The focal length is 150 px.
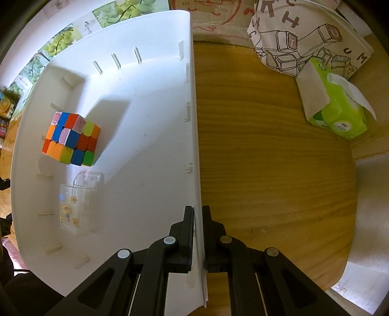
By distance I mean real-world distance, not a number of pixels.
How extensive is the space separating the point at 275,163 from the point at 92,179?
0.774 ft

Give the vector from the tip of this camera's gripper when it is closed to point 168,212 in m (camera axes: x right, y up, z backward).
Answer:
(-0.031, -0.008, -0.028)

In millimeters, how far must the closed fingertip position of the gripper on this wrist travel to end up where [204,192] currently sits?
44

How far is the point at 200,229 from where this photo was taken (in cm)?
8.4

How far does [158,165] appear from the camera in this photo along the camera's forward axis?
6.39 inches

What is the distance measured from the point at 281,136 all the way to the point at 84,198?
280 mm

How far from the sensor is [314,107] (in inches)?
6.13

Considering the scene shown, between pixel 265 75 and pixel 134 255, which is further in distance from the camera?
pixel 265 75

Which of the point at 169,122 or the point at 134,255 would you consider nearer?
the point at 134,255

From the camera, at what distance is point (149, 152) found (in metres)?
0.164

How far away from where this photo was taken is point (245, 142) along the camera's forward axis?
178 millimetres

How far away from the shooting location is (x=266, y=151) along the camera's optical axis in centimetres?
17.7

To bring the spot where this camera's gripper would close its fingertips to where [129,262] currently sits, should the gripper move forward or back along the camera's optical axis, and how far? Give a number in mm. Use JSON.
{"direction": "back", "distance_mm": 70}

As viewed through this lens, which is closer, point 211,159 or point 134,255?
point 134,255

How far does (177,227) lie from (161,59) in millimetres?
229

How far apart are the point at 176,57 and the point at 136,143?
0.476 ft

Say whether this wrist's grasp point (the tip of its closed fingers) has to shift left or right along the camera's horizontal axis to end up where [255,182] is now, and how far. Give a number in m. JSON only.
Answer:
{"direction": "right", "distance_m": 0.071}

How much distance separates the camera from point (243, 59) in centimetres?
19.4

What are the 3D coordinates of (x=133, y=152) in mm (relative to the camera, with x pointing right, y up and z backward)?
(-73, 22, -163)

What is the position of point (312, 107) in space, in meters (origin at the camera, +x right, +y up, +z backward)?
(0.176, 0.096, -0.161)

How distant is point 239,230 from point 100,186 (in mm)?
179

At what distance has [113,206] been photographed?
15.7 centimetres

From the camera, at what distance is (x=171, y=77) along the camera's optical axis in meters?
0.177

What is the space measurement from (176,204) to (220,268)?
10.0cm

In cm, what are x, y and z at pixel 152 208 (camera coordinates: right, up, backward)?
(-4.8, -4.0, -15.7)
